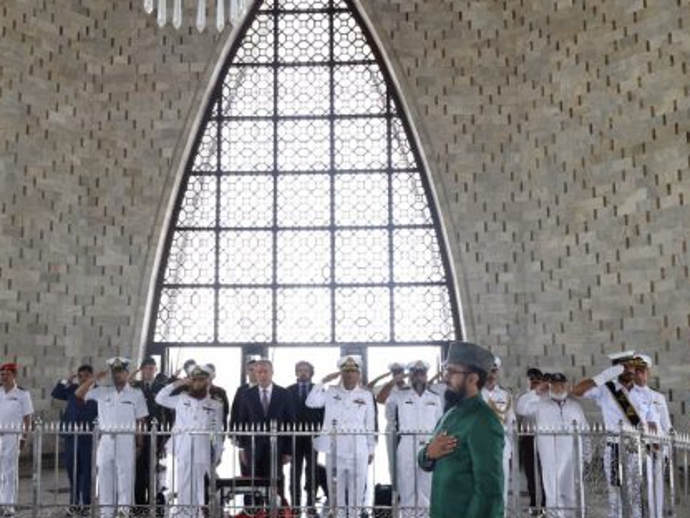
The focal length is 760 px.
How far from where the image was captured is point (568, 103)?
1067 centimetres

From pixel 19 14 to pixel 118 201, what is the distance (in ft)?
9.54

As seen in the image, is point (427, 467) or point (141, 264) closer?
point (427, 467)

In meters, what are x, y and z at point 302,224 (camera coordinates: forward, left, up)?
(11.60, 0.65, 0.52)

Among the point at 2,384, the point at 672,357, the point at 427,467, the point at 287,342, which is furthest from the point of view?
the point at 287,342

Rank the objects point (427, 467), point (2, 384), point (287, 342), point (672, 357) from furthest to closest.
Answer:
point (287, 342) > point (672, 357) > point (2, 384) > point (427, 467)

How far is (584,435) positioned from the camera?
4.88m

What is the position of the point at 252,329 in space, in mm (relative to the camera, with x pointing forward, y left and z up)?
(11269, 1374, -1050)

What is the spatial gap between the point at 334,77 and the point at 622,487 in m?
9.31

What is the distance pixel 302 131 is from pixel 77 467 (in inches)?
262

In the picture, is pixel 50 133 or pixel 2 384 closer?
pixel 2 384

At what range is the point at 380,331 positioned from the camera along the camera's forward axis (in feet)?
37.1

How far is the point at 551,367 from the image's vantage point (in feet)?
34.5

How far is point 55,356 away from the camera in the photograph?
1030cm

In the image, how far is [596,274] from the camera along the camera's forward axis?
33.6 feet

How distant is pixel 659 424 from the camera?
6187 millimetres

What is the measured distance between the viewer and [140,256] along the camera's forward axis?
1109cm

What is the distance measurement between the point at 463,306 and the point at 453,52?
3.79 meters

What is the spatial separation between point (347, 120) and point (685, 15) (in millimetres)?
4787

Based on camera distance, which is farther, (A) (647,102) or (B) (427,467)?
(A) (647,102)

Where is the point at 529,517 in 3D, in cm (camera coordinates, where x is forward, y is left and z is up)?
(535, -128, -179)

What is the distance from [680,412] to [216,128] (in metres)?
7.55

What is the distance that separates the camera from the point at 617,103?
33.4 ft
